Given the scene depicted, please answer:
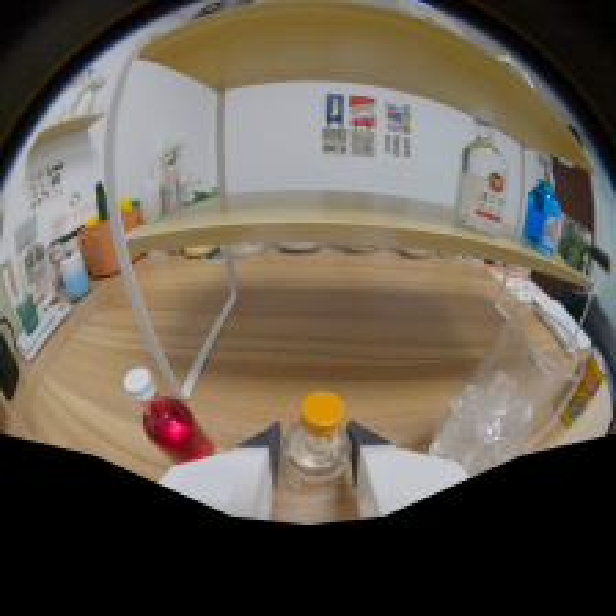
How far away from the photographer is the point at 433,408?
0.634 ft

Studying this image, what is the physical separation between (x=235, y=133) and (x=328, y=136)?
73.4 centimetres

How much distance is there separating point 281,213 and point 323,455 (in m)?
0.133

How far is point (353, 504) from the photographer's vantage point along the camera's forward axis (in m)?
0.125

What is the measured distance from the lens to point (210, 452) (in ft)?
0.480

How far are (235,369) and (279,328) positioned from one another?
0.084m

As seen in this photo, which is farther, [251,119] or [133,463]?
[251,119]

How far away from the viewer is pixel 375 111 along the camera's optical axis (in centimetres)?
131.6

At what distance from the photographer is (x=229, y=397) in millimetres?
208

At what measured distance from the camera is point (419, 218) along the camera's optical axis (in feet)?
0.460

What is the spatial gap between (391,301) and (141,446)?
377mm

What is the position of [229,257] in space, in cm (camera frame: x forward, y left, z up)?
(33.1, 11.4, 7.6)

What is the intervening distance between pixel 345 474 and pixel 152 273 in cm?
53.2

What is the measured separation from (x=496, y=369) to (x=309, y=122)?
6.442 ft

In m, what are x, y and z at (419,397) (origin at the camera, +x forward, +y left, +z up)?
(0.206, -0.109, -0.086)

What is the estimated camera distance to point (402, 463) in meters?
0.072

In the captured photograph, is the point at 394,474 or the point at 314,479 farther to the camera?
the point at 314,479

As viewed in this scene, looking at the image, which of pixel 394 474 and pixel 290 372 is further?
pixel 290 372

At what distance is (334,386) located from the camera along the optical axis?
224 millimetres

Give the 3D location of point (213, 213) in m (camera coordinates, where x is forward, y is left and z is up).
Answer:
(0.149, 0.066, 0.068)

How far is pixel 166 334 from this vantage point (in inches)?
11.16

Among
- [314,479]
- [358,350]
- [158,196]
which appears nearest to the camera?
[314,479]

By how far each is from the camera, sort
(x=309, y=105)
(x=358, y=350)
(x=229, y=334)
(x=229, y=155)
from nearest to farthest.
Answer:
1. (x=358, y=350)
2. (x=229, y=334)
3. (x=309, y=105)
4. (x=229, y=155)
